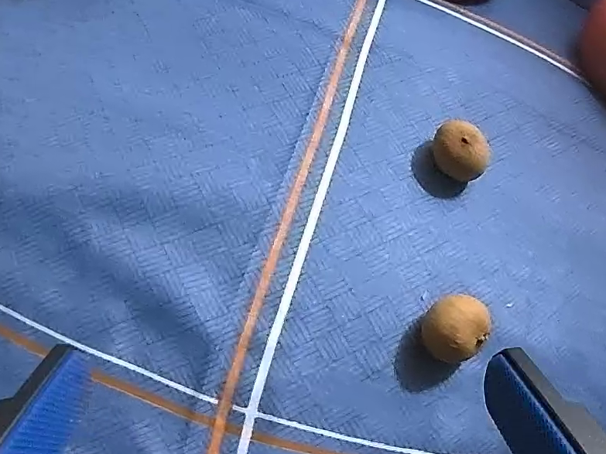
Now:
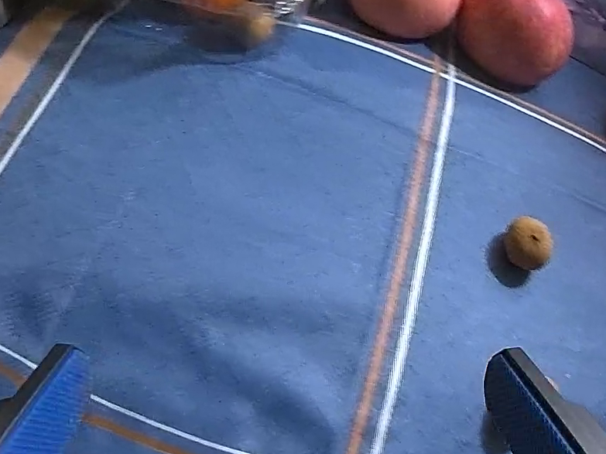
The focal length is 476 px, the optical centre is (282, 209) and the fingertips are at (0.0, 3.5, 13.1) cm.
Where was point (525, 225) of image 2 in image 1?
[455, 128]
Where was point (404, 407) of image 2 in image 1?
[300, 322]
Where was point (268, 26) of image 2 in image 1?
out of view
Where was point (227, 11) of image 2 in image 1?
out of view
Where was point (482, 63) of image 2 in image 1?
out of view
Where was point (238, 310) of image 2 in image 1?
[122, 204]
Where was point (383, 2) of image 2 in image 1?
out of view
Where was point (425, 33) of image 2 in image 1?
out of view
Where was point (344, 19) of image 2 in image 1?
out of view
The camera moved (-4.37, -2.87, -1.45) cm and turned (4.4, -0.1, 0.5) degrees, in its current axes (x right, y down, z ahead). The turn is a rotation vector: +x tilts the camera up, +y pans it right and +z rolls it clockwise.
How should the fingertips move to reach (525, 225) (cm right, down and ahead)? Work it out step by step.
Match in image 1: (455, 128)
Lens distortion: too large to triangulate
Depth ≈ 20.9 cm
Right of the camera ≈ 11.7 cm
Down from the camera ≈ 0.8 cm
Offset = (right, down, depth) − fingertips = (11.7, 0.8, 20.9) − (0.0, 3.5, 13.1) = (11.7, -2.7, 7.8) cm
Between the fingers? no
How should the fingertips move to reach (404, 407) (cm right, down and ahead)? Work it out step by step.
Match in image 1: (300, 322)
Lens distortion: too large to triangulate
Depth ≈ 18.2 cm
Right of the camera ≈ 5.1 cm
Down from the camera ≈ 8.3 cm
Offset = (right, down, depth) − fingertips = (5.1, 8.3, 18.2) − (0.0, 3.5, 13.1) = (5.1, 4.8, 5.1) cm
Between the fingers? no
